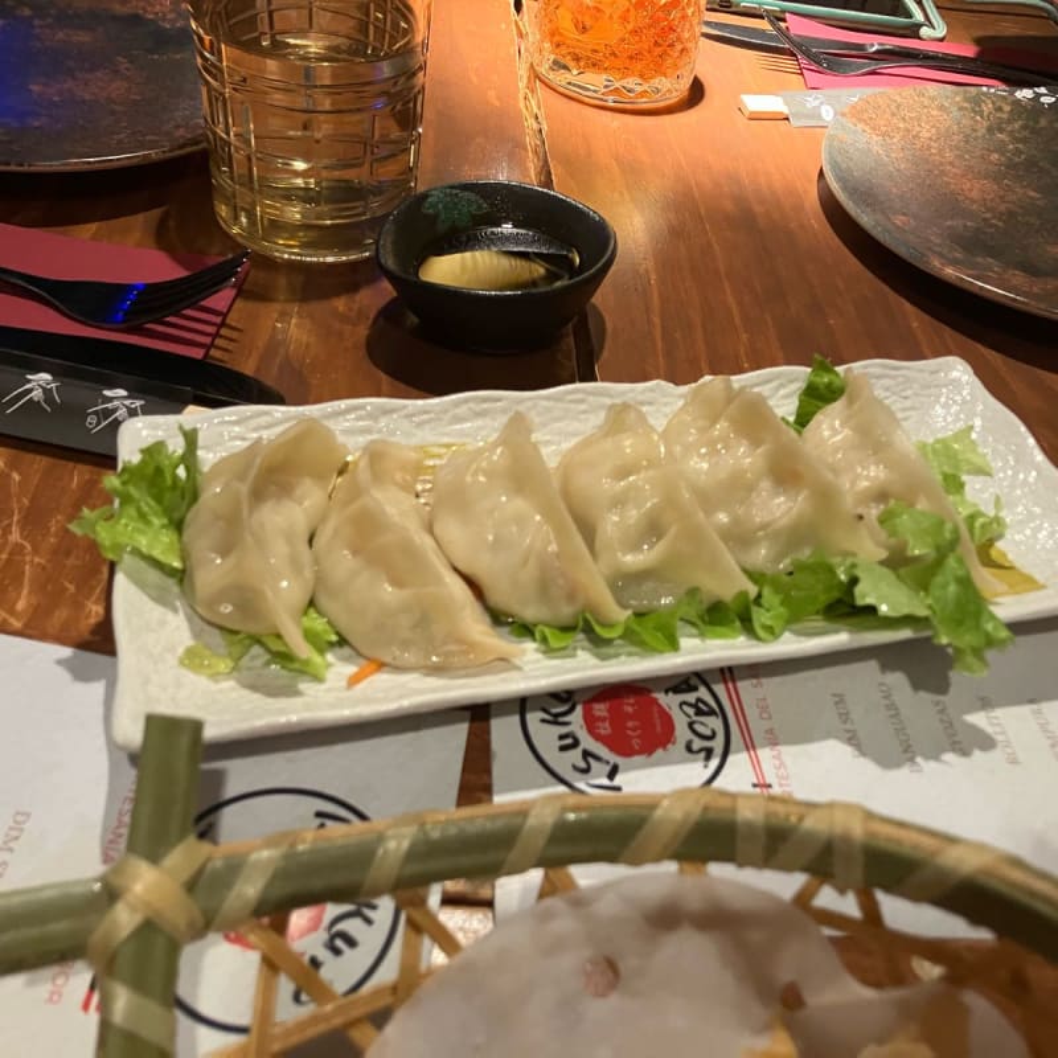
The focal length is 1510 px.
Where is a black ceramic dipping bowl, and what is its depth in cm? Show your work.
Position in the image: (482, 304)
Edges: (376, 254), (609, 267)
Size in pixels = sqrt((609 - 376)^2 + (267 - 254)^2) = 233 px
Actual size ≈ 8.7 cm
Depth = focal length * actual size / size in pixels = 1510 * 8.7 / 233 = 56.4 cm
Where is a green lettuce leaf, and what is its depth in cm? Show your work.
Position in the image: (946, 586)
Edges: (899, 504), (987, 668)
Size in pixels = sqrt((987 - 899)^2 + (668 - 504)^2) = 186 px
Actual size ≈ 5.7 cm
Depth = focal length * actual size / size in pixels = 1510 * 5.7 / 186 = 46.3 cm
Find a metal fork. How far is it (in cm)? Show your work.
Position in the image: (888, 64)
Edges: (774, 32), (1041, 82)
Size in pixels = sqrt((1041 - 774)^2 + (82 - 32)^2) = 272 px
Actual size ≈ 15.7 cm
Depth = focal length * actual size / size in pixels = 1510 * 15.7 / 272 = 87.2 cm
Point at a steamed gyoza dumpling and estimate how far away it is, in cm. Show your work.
Position in the image: (262, 533)
Edges: (230, 626), (299, 422)
Size in pixels = sqrt((299 - 230)^2 + (626 - 422)^2) = 215 px
Actual size ≈ 6.5 cm
Depth = focal length * actual size / size in pixels = 1510 * 6.5 / 215 = 45.7 cm
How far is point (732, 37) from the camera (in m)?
0.898
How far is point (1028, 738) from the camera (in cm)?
45.5
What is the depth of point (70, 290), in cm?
54.8
